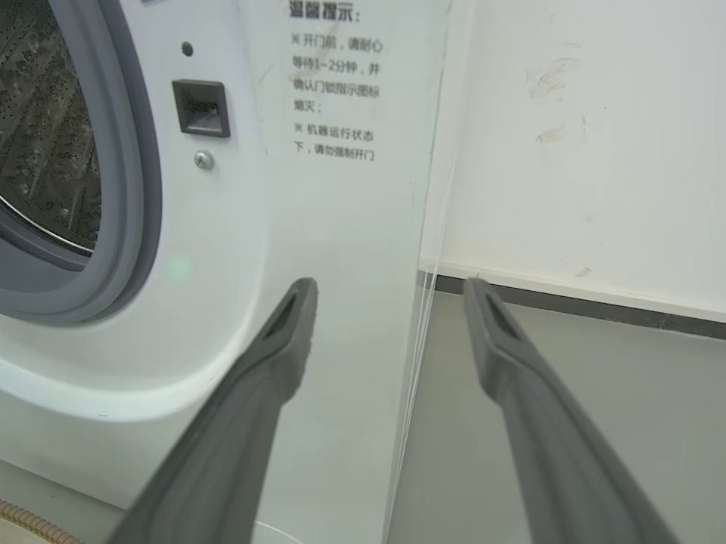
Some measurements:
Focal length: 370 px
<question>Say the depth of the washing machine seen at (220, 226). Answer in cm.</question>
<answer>The depth is 19 cm.</answer>
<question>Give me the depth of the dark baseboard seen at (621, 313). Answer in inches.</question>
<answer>I'd estimate 30 in.</answer>
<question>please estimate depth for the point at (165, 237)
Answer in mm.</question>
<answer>Approximately 207 mm.</answer>
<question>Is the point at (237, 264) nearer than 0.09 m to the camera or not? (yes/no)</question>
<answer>No.</answer>
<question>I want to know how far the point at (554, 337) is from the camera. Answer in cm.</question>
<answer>Approximately 74 cm.</answer>
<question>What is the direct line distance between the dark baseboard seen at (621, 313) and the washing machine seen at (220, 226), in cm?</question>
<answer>~85 cm</answer>
